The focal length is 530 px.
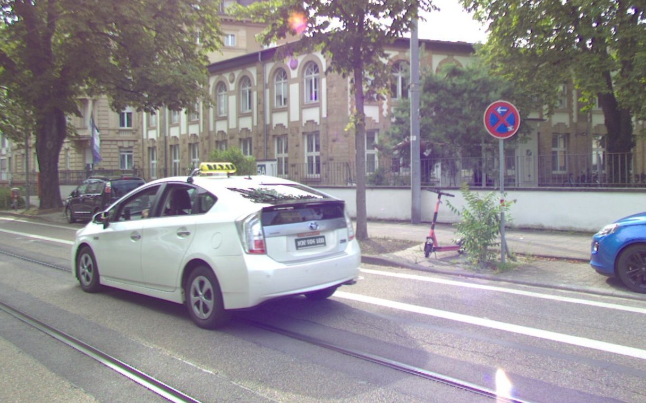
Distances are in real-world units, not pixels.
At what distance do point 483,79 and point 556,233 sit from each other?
9.07 meters

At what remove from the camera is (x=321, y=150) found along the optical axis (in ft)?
85.5

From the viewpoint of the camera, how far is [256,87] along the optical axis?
29.4 m

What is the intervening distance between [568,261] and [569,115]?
916 inches

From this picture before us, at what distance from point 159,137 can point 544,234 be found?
3087cm

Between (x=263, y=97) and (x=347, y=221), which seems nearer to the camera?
(x=347, y=221)

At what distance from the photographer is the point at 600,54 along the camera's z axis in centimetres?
1814

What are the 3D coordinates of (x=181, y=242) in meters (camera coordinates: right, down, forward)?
(-1.40, 0.39, 5.45)

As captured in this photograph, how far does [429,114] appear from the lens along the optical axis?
63.9 feet

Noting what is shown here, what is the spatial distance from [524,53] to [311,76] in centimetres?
1030

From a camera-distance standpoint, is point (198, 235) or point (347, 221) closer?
point (347, 221)

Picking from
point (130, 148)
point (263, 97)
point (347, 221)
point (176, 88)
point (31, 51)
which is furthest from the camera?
point (130, 148)

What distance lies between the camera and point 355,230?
4.43 m

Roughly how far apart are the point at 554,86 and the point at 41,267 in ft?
56.9

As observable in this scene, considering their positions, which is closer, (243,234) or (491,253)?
(243,234)

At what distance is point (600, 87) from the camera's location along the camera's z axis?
59.3 feet

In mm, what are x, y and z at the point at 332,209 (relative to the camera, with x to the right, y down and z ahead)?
(82, 60, 4363)

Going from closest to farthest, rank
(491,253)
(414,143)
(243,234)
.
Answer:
(243,234), (491,253), (414,143)

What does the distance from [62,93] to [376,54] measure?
1958 cm

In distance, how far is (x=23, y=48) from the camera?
72.9ft

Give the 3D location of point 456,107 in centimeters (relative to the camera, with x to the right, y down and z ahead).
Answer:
(509, -347, 1971)

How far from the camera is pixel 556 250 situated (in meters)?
9.65

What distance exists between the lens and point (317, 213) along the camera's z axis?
4364 mm
